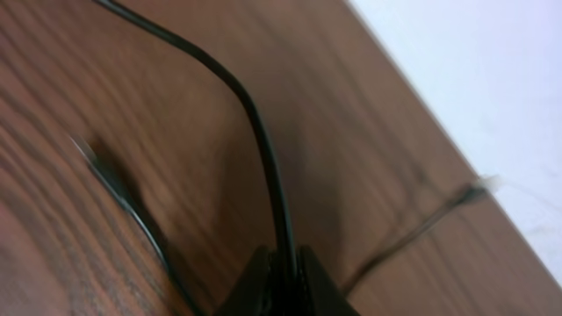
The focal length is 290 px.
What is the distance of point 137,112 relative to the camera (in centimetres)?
16.9

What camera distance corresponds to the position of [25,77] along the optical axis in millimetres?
147

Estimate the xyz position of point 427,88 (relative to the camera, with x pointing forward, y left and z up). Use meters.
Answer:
(0.310, -0.157, 0.078)

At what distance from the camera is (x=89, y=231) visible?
139 millimetres

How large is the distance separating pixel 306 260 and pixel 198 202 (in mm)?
105

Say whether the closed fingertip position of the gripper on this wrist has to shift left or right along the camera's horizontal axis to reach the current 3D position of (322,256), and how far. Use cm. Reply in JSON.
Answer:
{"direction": "right", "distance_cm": 2.8}

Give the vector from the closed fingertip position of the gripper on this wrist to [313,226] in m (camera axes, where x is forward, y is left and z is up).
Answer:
(0.105, -0.022, -0.014)

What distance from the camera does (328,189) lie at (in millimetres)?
217

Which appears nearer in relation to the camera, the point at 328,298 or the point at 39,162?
the point at 328,298

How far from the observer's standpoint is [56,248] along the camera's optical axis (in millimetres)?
131

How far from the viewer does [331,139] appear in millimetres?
236

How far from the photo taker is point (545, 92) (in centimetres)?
24.7

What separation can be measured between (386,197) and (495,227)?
6.36 inches

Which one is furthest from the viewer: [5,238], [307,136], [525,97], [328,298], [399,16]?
[399,16]

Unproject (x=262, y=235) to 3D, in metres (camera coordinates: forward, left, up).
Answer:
(0.180, 0.013, -0.048)

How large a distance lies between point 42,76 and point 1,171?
54mm

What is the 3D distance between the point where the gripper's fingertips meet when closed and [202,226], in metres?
0.08

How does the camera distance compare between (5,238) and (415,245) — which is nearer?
(5,238)

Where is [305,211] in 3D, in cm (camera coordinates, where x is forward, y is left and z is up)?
(20.1, -1.5, -3.7)

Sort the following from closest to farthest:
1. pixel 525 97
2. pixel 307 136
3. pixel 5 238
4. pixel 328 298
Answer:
pixel 328 298, pixel 5 238, pixel 307 136, pixel 525 97

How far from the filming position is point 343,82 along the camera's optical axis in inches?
10.49

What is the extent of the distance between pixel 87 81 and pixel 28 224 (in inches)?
3.19

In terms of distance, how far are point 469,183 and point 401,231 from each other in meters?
0.13

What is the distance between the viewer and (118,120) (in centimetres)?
16.2

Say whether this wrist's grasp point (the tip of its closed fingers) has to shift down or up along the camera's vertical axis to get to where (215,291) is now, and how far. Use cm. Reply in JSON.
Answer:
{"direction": "down", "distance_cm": 4.0}

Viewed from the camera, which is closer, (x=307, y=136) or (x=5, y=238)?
(x=5, y=238)

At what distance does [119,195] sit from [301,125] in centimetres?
13.4
